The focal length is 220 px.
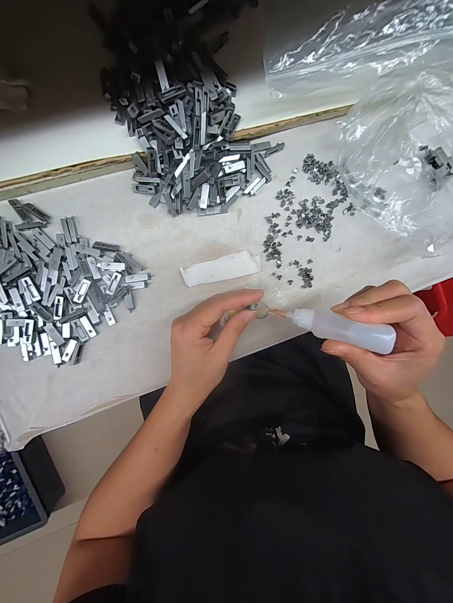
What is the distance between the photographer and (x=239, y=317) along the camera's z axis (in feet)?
0.651

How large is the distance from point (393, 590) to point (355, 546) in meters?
0.022

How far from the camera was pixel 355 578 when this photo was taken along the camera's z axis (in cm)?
13.6

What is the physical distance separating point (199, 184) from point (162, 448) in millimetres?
265

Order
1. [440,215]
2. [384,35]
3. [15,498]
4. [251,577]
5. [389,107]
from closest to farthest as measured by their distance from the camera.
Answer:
[251,577], [384,35], [389,107], [440,215], [15,498]

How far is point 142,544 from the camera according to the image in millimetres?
173

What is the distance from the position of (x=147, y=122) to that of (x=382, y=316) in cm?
25.1

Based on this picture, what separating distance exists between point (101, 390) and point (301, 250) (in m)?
0.269

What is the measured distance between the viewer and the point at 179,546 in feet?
0.541

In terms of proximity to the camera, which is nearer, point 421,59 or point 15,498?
point 421,59

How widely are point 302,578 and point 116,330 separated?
0.240 m

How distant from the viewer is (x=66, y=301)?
218 millimetres

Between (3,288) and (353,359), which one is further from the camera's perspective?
(3,288)

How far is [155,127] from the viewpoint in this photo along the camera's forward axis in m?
0.199

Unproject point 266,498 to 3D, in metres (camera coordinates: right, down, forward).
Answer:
(0.032, 0.159, 0.178)

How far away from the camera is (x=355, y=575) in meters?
0.137

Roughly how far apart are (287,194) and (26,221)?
272mm

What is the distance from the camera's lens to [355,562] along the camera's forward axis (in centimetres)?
14.1

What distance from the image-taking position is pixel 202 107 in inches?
7.90

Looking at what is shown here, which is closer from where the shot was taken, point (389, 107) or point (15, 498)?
point (389, 107)

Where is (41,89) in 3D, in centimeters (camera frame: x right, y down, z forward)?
(-16.6, -19.0, 19.8)

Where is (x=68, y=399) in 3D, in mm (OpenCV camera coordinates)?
(-163, 101, 228)

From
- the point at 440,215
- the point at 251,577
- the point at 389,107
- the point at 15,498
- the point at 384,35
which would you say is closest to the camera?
the point at 251,577
